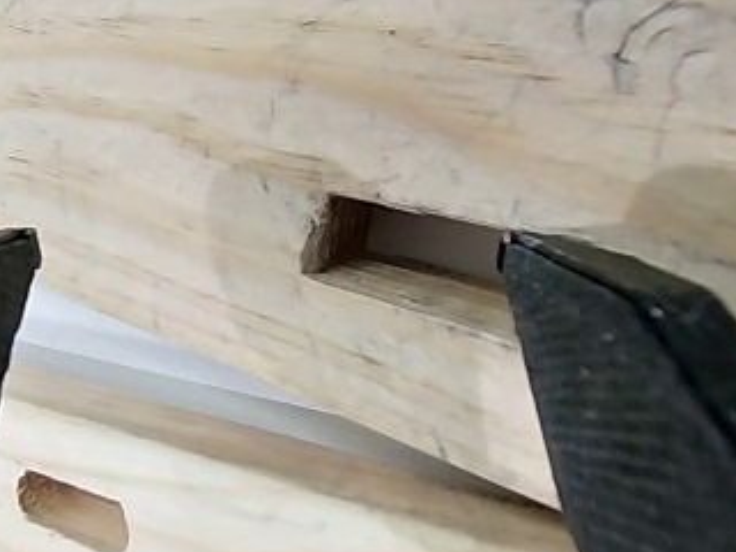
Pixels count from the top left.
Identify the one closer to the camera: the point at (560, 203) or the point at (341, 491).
It looks like the point at (560, 203) is nearer.

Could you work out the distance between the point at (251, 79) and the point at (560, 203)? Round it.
I'd say 6cm.

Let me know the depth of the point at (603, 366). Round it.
Somewhere near 8cm.

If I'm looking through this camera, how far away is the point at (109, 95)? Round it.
Depth: 13cm.

